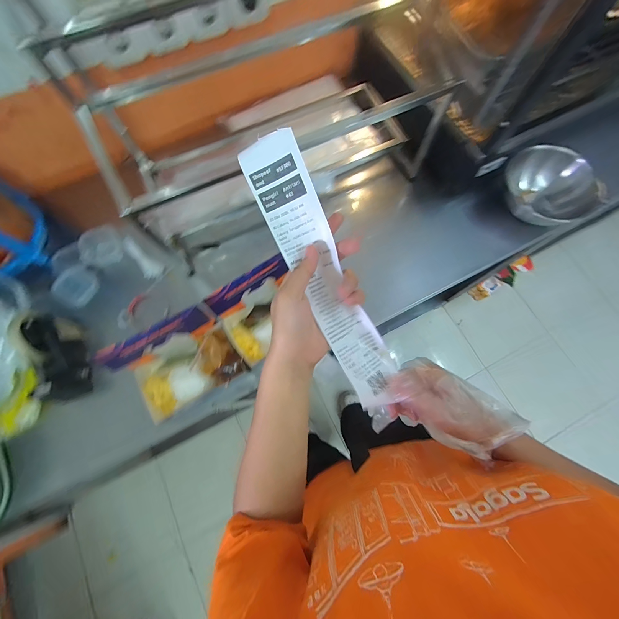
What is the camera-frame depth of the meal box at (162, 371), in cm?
48.5
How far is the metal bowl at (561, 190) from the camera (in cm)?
62.1
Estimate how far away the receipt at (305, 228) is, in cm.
27.7
